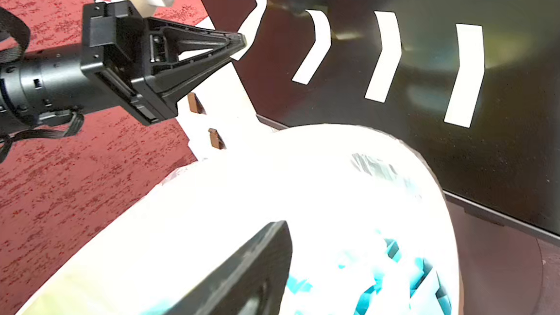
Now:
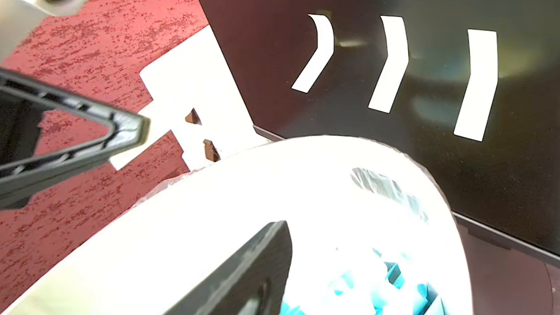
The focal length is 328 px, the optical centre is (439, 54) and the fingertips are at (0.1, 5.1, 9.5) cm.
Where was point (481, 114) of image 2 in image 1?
[469, 103]
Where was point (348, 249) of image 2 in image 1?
[349, 231]
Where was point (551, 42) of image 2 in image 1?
[537, 33]
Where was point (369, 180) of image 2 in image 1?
[367, 164]
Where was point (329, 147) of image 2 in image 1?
[328, 135]
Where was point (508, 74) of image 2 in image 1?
[494, 65]
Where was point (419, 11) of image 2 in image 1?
[411, 7]
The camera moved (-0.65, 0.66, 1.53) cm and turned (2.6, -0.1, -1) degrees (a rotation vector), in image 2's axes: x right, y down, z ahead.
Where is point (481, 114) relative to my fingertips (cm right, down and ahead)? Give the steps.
Same point in image 1: (469, 103)
Lens distortion: small
Without the rotation = (469, 103) rotated by (-2.6, 0.1, 1) degrees = (469, 119)
Shift in x = 469 - 481 = -12 px
Pixels from centre = 469 - 439 = 30 px
Depth = (focal length * move right - pixels from centre * move ahead) / shift = (328 * (-0.65) - 30 * 1.53) / (-12) = (-213.2 - 45.9) / (-12) = -259.1 / (-12) = 21.6 cm
Right of the camera: about 2.8 cm
Down from the camera: about 3.7 cm
From the fingertips = (right, down, depth) - fingertips = (2.8, 3.7, 21.6) - (0.1, 5.1, 9.5) = (2.7, -1.4, 12.1) cm
Between the fingers? no
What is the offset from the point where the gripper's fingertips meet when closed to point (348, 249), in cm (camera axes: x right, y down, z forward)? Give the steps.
Same point in image 1: (349, 231)
Lens distortion: small
Without the rotation = (349, 231) rotated by (-2.6, 0.1, 1) degrees = (344, 249)
Shift in x = 344 - 348 = -4 px, too small to triangulate
Depth: about 31.1 cm
Right of the camera: about -8.6 cm
Down from the camera: about 17.3 cm
From the fingertips = (right, down, depth) - fingertips = (-8.6, 17.3, 31.1) - (0.1, 5.1, 9.5) = (-8.7, 12.2, 21.6) cm
Between the fingers? no
